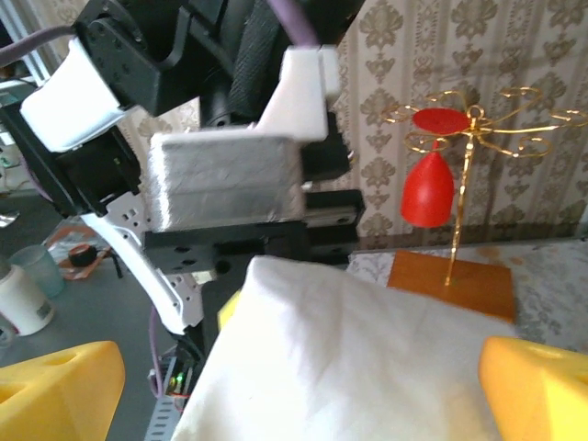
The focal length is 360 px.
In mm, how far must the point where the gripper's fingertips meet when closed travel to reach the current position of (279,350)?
10

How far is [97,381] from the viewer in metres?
0.084

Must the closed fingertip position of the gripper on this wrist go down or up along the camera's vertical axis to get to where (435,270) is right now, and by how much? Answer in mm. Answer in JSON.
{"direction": "down", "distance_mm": 61}

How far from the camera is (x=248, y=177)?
96 millimetres

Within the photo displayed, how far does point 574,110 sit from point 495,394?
74.3 centimetres

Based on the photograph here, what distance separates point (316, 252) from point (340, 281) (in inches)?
2.21

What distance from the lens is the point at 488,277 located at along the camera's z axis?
654 mm

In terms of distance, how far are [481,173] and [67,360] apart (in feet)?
2.545

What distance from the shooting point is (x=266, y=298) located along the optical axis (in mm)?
113

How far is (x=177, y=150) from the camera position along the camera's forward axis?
0.093 m

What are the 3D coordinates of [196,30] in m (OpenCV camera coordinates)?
(-0.050, -0.095, 0.178)

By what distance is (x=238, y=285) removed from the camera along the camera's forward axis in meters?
0.147

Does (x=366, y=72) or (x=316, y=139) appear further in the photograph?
(x=366, y=72)

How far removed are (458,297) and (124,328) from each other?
2.047 feet

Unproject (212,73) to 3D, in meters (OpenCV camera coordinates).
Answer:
(-0.050, -0.088, 0.215)

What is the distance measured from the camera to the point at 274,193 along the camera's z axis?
0.097 m

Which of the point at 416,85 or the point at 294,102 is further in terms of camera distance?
the point at 416,85

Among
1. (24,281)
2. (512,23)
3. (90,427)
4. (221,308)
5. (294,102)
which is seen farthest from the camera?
(24,281)

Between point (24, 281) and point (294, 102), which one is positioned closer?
point (294, 102)

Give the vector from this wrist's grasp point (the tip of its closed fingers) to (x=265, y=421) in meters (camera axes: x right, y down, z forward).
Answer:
(-0.010, 0.018, 0.001)

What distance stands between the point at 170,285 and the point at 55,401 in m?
0.408

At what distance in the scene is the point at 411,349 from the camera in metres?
0.103

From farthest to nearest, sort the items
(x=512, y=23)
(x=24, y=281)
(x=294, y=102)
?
(x=24, y=281), (x=512, y=23), (x=294, y=102)

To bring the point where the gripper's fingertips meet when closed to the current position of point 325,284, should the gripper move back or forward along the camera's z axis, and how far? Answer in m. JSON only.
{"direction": "forward", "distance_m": 0.030}

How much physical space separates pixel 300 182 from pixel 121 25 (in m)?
0.168

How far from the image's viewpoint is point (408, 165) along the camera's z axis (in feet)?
2.345

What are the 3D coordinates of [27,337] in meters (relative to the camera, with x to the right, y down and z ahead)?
(-0.529, 0.230, 0.696)
